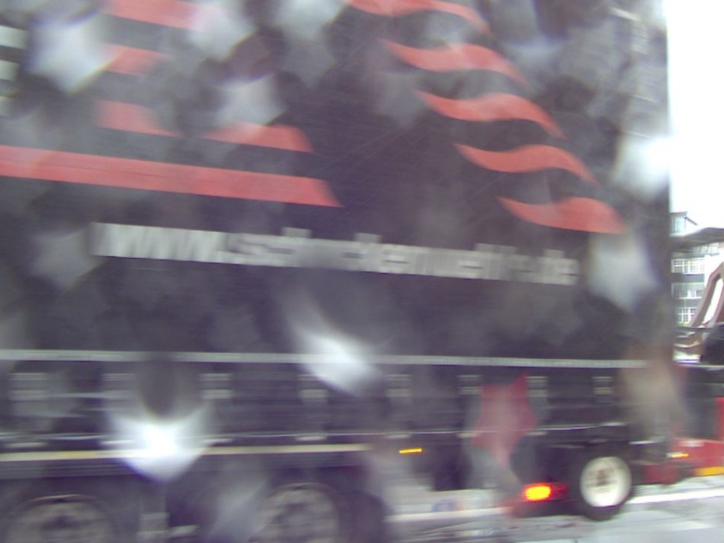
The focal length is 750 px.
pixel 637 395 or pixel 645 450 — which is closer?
pixel 645 450

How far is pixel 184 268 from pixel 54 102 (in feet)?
3.35

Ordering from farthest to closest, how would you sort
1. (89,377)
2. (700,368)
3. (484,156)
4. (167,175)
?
(700,368), (484,156), (167,175), (89,377)

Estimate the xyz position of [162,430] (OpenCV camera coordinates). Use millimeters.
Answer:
(-1054, 802, 3837)

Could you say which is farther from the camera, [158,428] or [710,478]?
[710,478]

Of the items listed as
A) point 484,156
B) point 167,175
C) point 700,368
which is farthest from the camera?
point 700,368

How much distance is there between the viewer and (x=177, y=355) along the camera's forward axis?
3938 millimetres

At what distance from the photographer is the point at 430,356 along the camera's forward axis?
461cm

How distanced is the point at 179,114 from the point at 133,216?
0.57 meters

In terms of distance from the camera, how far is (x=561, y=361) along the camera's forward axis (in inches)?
197

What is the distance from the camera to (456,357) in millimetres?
4680

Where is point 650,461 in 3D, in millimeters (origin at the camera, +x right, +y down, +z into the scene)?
(2131, 1353, 5540)

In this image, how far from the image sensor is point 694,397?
6.07 meters

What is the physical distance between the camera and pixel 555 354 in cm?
491

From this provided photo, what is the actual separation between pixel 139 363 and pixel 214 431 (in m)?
0.53

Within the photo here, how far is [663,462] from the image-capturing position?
230 inches

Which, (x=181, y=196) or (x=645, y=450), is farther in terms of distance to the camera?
(x=645, y=450)

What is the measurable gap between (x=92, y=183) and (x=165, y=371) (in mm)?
1014

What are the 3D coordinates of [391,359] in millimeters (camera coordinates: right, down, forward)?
(170, 509, 4445)

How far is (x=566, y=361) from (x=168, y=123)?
9.62 ft

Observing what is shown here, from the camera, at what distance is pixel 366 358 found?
14.5ft

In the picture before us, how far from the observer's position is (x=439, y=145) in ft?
15.2

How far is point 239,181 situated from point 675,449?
393cm
